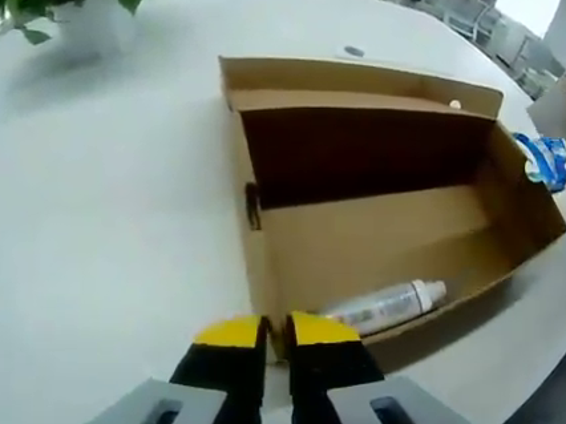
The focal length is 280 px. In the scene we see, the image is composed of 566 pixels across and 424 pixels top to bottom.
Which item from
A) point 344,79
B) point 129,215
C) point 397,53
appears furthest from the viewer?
point 397,53

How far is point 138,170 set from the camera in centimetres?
24.6

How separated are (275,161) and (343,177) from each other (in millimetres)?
71

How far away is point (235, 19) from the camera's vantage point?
48.5cm

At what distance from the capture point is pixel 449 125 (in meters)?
0.232

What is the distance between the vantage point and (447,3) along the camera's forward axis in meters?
2.289

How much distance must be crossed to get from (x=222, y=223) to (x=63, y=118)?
0.912 feet

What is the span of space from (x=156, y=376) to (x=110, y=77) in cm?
39.8

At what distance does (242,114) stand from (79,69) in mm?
397

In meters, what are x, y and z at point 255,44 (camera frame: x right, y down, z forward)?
(-0.046, -0.286, 0.419)

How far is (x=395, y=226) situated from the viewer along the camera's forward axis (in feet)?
0.818

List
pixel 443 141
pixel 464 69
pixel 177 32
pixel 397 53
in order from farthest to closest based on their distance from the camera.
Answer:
pixel 464 69 → pixel 397 53 → pixel 177 32 → pixel 443 141

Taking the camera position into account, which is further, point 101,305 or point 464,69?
point 464,69

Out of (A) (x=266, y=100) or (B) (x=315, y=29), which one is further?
(B) (x=315, y=29)

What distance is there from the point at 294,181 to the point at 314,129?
5.2cm

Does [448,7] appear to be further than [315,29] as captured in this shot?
Yes

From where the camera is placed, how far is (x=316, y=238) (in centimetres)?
23.2

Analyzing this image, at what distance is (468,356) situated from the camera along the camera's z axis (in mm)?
187

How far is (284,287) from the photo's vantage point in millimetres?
205

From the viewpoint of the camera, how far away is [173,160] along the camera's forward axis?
0.850 feet

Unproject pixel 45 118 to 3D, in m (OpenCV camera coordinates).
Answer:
(-0.331, -0.121, 0.270)

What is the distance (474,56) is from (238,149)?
952 mm

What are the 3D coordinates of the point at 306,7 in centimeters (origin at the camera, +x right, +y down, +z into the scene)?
(6.4, -53.3, 59.3)
